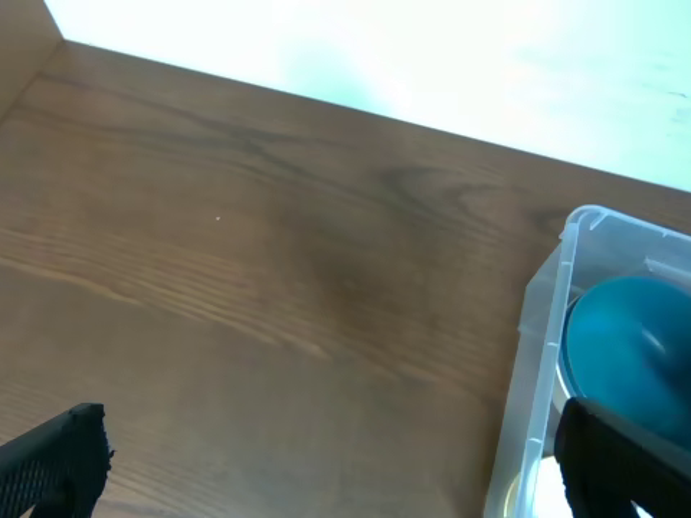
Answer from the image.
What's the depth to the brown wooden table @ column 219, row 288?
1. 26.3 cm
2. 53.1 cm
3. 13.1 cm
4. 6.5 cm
2. 53.1 cm
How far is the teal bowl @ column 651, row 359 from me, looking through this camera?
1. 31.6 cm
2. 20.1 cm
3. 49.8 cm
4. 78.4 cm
3. 49.8 cm
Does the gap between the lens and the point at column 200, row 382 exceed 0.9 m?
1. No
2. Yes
1. No
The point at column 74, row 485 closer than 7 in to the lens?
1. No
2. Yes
2. Yes
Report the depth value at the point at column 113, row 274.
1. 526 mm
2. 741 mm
1. 526 mm
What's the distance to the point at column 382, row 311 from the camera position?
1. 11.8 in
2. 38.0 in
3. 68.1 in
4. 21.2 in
4. 21.2 in
